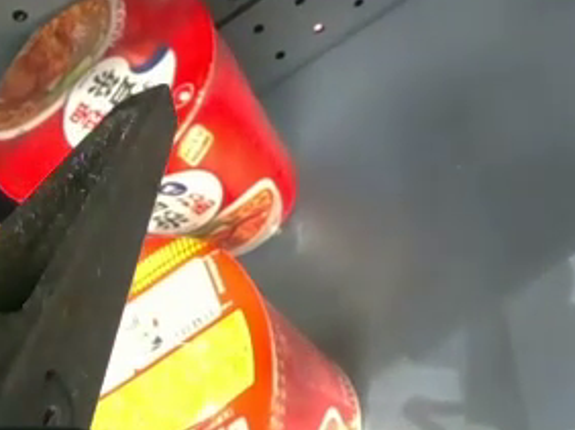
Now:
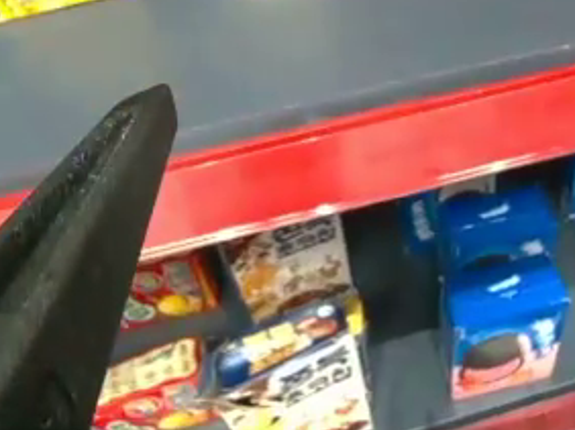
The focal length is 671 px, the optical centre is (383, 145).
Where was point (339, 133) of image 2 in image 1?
out of view
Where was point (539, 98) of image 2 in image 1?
out of view
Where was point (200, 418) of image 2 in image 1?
out of view
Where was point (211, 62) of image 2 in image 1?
out of view
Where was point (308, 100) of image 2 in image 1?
out of view
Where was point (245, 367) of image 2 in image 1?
out of view
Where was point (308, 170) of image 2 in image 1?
out of view
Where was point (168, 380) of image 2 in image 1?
out of view
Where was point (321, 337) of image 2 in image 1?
out of view
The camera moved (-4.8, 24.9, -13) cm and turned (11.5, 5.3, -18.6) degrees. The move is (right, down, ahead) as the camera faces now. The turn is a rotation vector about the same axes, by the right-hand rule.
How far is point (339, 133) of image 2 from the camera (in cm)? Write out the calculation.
Match in image 1: out of view, so can't triangulate
Estimated depth ≈ 28.2 cm
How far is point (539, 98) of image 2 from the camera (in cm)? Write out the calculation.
Match in image 1: out of view, so can't triangulate
Estimated depth ≈ 29.9 cm
